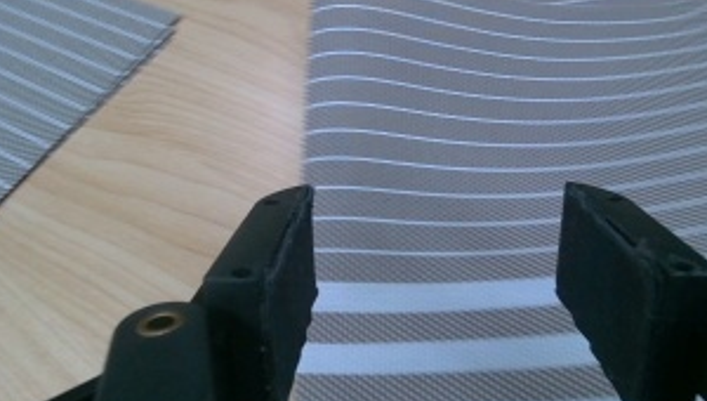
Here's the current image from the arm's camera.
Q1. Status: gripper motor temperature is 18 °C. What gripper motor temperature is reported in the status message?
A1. 18 °C

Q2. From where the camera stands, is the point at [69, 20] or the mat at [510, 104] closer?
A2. the mat at [510, 104]

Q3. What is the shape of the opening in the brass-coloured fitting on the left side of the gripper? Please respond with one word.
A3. Round

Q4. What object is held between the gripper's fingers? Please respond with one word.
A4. Nothing

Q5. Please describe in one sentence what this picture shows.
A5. Two dark gripper fingers are positioned above a grey woven mat with white stripes, with part of another striped mat visible on a light wood-grain surface.

